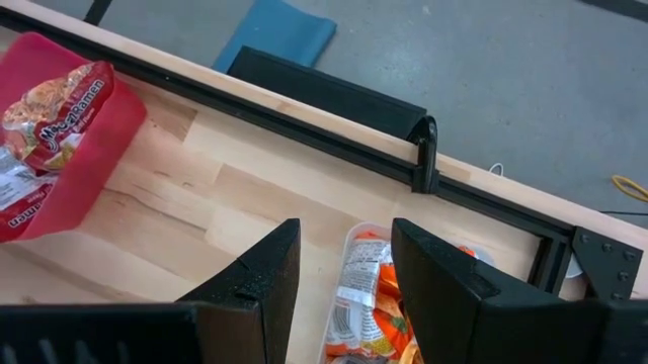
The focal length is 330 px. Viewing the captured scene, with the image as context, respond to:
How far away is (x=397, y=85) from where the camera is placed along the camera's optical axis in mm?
1246

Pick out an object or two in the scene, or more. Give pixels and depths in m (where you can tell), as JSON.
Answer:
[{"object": "clear tub", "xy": [356, 294]}, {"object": "red packet", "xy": [46, 101], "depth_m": 0.298}, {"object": "red bin", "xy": [96, 143], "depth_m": 0.339}]

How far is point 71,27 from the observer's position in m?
0.400

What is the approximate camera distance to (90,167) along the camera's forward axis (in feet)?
1.127

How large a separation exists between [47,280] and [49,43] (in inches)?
10.07

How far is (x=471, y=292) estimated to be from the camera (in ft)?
0.202

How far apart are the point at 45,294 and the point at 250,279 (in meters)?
0.428

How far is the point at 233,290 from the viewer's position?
2.43 inches

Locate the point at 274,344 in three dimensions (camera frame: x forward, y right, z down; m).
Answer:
(0.071, -0.010, 0.035)

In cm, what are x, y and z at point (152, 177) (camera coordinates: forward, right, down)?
(37.2, -19.3, -0.5)

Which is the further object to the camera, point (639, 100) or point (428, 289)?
point (639, 100)

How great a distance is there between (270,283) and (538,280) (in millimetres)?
338

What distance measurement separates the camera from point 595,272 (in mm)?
303

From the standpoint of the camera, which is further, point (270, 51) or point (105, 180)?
point (270, 51)

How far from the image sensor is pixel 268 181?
14.24 inches

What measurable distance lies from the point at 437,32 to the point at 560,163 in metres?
0.661

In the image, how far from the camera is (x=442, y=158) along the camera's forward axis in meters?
0.348

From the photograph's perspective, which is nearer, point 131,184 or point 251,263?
point 251,263
